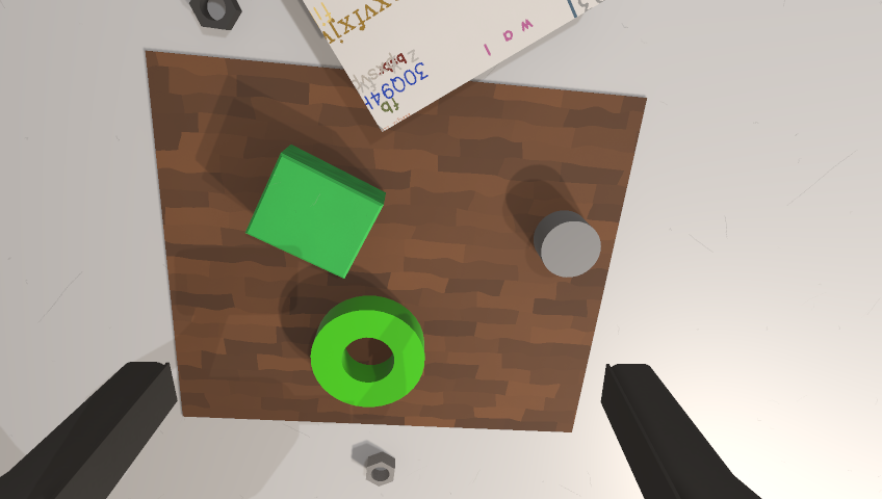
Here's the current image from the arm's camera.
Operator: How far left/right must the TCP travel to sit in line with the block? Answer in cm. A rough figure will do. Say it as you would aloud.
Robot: left five centimetres
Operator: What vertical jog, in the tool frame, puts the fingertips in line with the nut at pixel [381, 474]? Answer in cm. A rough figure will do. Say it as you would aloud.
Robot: down twenty-two centimetres
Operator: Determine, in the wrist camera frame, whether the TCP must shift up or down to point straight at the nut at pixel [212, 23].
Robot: up
